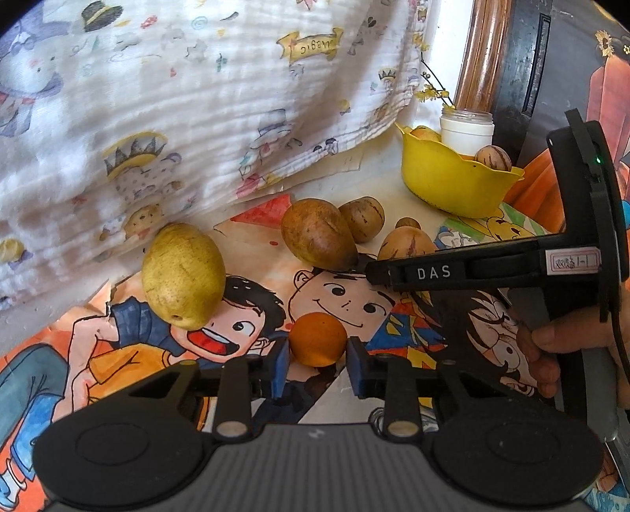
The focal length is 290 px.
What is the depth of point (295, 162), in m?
0.255
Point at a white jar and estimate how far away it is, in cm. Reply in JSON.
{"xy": [467, 130], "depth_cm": 32.6}
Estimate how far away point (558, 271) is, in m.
0.100
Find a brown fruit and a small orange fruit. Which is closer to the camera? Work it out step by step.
Brown fruit: at (364, 214), depth ≈ 26.7 cm
Small orange fruit: at (318, 336), depth ≈ 14.8 cm
Comparison: 14.8 < 26.7
Answer: small orange fruit
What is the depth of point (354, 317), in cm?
20.6
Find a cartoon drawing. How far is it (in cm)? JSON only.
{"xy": [296, 49], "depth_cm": 14.9}
